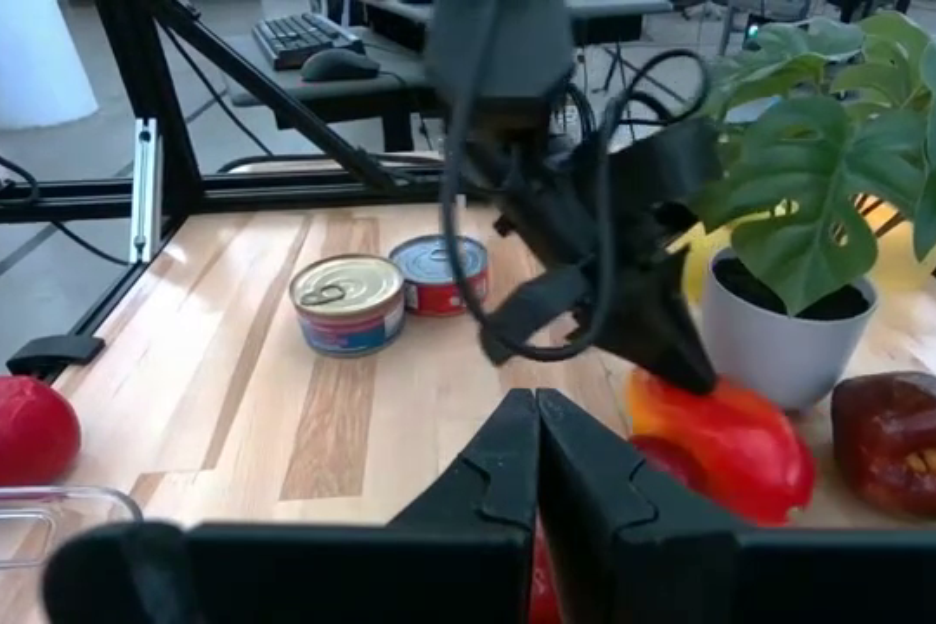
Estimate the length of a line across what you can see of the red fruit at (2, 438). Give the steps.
Physical span ≈ 6.0 cm
Opposite edges: (2, 377), (2, 486)
Span in the image = 486 - 377 = 109 px
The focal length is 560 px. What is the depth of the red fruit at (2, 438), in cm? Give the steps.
Distance from the camera = focal length × physical span / span in the image = 560 × 6.0 / 109 = 30.8 cm
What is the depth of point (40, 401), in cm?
31.1
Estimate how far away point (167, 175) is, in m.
0.599
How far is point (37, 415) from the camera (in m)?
0.307
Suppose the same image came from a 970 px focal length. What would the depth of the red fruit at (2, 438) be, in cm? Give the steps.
Distance from the camera = focal length × physical span / span in the image = 970 × 6.0 / 109 = 53.4 cm
